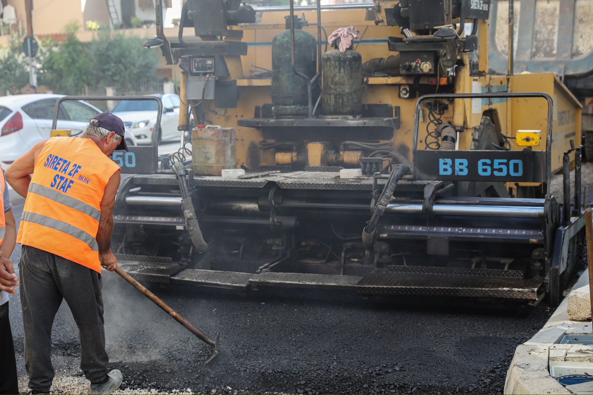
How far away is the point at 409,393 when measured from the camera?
3.61 metres

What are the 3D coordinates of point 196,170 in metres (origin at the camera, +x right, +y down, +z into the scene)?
(-0.86, -0.23, 5.86)

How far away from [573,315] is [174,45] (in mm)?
4245

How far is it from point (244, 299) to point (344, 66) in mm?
2204

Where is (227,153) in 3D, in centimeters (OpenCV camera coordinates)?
(-59, -38, 582)

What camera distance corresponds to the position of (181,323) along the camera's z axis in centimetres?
416

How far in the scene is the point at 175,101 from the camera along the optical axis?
758 inches

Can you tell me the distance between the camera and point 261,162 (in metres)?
6.61

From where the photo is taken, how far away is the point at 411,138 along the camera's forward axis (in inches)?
242

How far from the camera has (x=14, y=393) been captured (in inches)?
123

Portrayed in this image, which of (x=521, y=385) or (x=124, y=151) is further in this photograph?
(x=124, y=151)

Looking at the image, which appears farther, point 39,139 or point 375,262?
point 39,139

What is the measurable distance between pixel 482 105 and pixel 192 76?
107 inches

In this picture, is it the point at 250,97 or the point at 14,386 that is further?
the point at 250,97

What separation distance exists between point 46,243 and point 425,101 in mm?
3634

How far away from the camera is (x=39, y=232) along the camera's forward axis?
3416 mm

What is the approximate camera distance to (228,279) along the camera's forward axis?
5.11 meters

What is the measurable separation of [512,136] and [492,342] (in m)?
3.20

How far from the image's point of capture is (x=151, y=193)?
5734 mm

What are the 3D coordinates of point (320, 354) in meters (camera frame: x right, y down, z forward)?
(0.14, 0.96, 4.19)

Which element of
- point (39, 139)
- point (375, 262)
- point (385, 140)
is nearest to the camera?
point (375, 262)

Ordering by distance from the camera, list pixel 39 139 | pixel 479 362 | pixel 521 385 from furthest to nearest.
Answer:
pixel 39 139
pixel 479 362
pixel 521 385

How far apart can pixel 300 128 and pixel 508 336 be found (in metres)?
2.82
